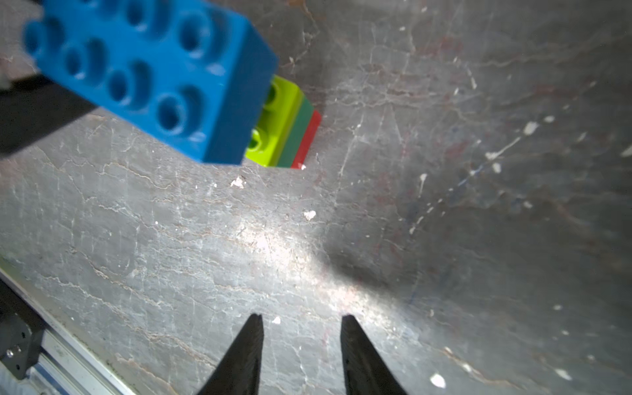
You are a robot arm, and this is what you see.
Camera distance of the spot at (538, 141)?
10 cm.
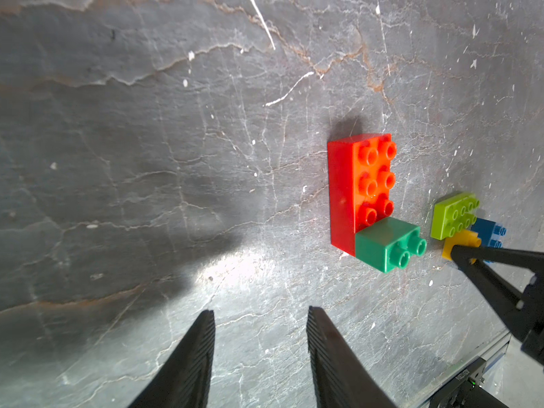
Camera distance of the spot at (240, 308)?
13 cm.
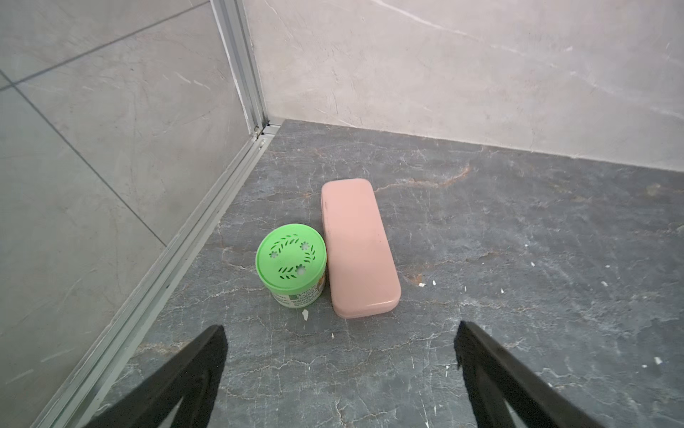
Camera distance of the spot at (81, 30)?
22 cm.
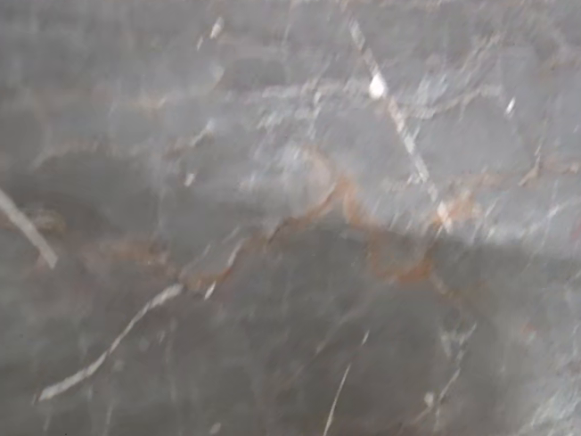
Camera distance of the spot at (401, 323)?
14 cm.
